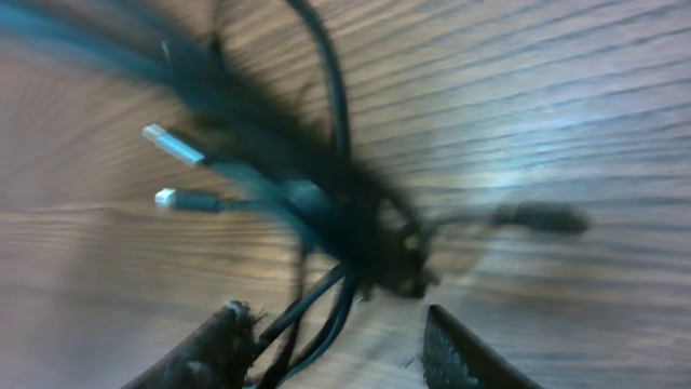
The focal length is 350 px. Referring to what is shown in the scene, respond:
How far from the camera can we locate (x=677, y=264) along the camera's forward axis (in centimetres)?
12.2

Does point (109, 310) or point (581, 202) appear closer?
point (581, 202)

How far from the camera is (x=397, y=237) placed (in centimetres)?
16.8

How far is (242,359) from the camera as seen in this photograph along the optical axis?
0.259 ft

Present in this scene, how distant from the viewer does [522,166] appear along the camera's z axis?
14.6 centimetres

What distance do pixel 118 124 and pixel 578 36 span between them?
0.31m

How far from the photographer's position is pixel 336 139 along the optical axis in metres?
0.19

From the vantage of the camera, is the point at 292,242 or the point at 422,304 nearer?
the point at 422,304

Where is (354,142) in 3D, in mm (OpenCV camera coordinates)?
(6, -26, 182)

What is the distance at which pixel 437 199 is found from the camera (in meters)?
0.16

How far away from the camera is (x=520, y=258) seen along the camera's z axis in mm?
144

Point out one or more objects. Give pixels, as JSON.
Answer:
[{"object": "cables", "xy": [323, 205]}]

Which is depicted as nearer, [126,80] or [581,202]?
[581,202]

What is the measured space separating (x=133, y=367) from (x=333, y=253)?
188 mm

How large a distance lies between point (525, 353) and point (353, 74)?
0.15 meters

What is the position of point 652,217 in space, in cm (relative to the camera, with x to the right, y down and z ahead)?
(11.2, 0.9, 12.5)

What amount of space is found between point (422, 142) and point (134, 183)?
0.719 ft

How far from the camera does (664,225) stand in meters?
0.12
